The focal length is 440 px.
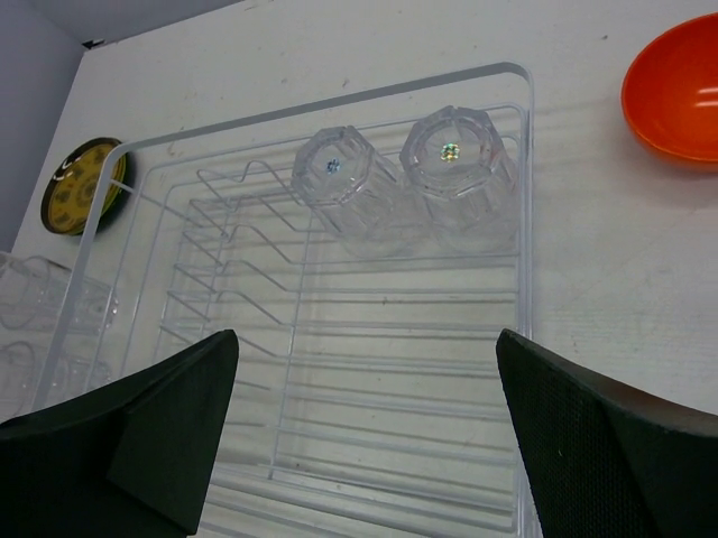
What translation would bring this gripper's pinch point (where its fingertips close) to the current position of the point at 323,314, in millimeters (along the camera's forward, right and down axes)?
(260, -40, 18)

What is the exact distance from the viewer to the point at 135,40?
71.1 cm

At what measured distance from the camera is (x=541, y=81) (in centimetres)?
39.0

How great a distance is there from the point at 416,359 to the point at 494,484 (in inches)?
4.20

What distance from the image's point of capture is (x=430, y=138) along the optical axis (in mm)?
287

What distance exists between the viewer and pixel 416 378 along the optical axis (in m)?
0.355

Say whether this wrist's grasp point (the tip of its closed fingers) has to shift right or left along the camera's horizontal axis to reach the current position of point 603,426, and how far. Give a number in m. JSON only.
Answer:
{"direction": "right", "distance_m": 0.047}

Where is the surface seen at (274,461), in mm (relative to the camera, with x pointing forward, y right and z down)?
(383, -82, 161)

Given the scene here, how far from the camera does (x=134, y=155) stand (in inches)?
23.95

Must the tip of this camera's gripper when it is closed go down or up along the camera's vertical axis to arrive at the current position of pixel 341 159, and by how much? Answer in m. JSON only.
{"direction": "up", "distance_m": 0.100}

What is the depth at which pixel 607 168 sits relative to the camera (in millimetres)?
344

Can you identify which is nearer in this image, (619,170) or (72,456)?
(72,456)

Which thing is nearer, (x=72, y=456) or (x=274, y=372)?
(x=72, y=456)

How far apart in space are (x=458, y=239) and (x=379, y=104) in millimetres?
180

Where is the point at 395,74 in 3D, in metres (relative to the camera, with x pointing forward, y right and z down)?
(0.462, 0.029, -0.212)

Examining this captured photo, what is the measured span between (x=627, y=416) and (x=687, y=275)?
282 mm

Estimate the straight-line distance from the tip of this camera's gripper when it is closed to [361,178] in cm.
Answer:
17.7

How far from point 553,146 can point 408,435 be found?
0.870 feet

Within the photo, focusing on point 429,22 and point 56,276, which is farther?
point 56,276

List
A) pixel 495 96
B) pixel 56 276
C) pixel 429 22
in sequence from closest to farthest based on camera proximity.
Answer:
pixel 495 96
pixel 429 22
pixel 56 276

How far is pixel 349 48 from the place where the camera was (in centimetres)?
50.2

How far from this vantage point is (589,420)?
0.090m

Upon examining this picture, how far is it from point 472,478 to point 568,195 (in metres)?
0.229

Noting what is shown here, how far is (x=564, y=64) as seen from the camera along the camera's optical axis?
0.386m

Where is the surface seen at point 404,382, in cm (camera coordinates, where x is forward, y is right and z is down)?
(35.8, 2.9, 8.7)

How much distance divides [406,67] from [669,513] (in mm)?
467

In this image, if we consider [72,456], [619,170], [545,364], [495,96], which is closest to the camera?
[72,456]
